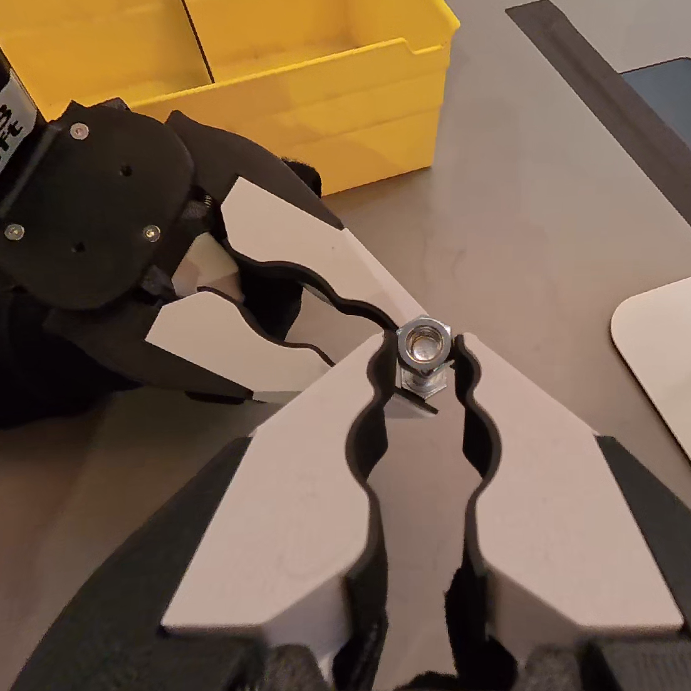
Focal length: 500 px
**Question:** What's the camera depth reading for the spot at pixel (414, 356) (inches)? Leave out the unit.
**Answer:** 5.9

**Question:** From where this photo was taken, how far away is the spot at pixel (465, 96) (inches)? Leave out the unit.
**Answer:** 17.1

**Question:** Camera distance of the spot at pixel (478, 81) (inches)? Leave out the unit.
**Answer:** 17.4

